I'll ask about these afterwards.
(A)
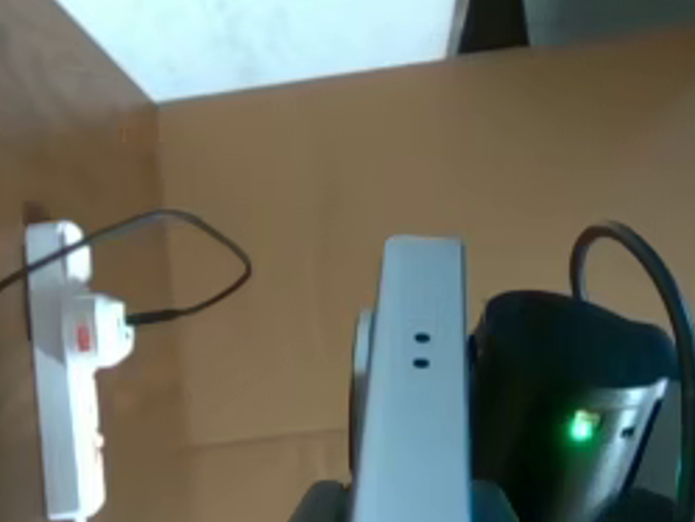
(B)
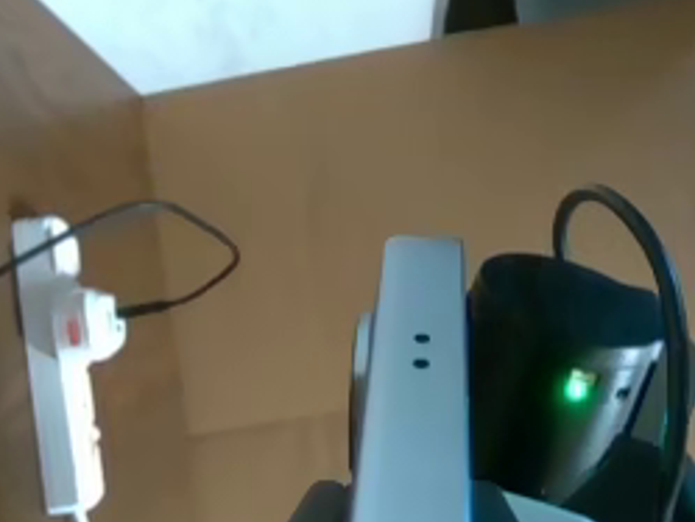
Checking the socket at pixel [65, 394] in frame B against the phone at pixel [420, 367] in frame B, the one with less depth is the phone.
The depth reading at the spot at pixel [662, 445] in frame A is 27.1 cm.
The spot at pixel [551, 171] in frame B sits 102.8 cm from the camera.
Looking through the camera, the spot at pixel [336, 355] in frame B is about 104.7 cm away.
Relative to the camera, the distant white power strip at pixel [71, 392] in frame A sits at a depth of 64.7 cm.
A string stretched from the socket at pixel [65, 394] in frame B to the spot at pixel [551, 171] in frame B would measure 60.6 cm.
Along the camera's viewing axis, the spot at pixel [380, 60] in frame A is 103.8 cm out.
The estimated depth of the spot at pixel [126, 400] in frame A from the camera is 85.8 cm.
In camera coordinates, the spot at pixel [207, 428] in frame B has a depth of 105.7 cm.
